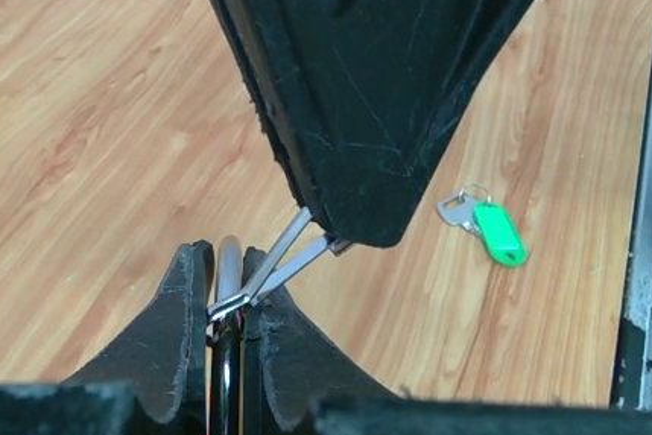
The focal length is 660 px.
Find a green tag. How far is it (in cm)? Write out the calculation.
Pixel: (506, 250)
Edge pixels: (483, 202), (514, 265)
Apparent size = √((514 - 483)² + (265 - 202)²) = 70 px
Real size ≈ 4.3 cm
Depth = focal length × real size / apparent size = 660 × 4.3 / 70 = 40.5 cm
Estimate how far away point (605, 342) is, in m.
0.342
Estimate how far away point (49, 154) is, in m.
0.479
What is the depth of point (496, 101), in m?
0.477
